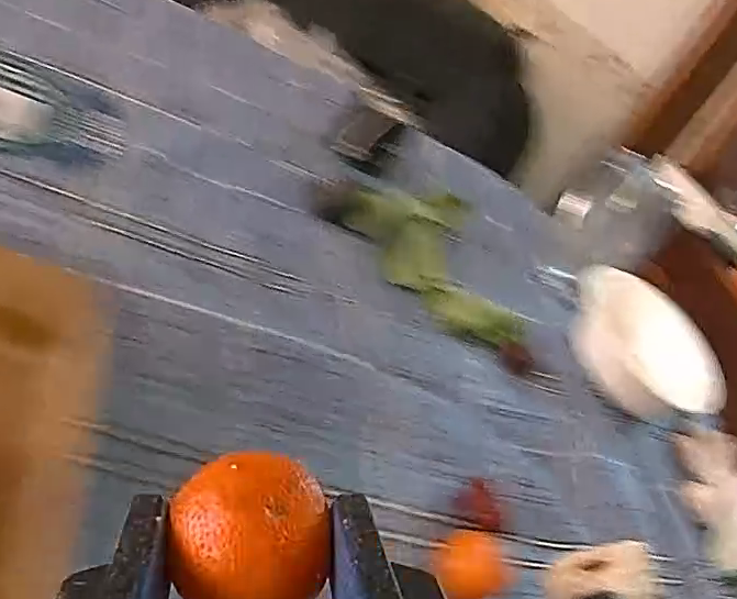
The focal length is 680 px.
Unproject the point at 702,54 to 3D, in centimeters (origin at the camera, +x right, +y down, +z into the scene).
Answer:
(77.0, -54.7, 132.2)

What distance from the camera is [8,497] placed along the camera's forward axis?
18.0 cm

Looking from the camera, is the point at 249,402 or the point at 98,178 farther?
the point at 98,178

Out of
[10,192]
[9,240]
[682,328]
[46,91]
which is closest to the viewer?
[9,240]

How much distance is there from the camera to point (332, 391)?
0.315 meters

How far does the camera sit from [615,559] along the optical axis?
164 millimetres

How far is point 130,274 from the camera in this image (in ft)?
0.977

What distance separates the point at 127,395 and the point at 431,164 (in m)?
0.470

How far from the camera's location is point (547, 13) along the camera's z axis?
5.023 feet

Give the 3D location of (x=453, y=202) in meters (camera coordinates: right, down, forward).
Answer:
(0.074, -0.082, 0.575)

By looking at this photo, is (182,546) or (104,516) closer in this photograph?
(182,546)

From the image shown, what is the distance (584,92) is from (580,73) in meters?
0.056

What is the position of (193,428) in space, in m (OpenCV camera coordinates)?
(-0.068, 0.051, 0.257)

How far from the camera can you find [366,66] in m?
1.321

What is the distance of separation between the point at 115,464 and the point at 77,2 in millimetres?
446

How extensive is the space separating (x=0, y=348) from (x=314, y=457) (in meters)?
0.138

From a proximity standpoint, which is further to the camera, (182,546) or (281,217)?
(281,217)

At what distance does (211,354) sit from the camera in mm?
287

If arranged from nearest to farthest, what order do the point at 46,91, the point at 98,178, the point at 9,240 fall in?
the point at 9,240, the point at 98,178, the point at 46,91

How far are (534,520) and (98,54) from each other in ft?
1.409

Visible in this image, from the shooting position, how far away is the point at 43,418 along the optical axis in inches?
8.04

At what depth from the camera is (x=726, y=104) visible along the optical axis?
1.226 meters

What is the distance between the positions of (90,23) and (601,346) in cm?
48.1
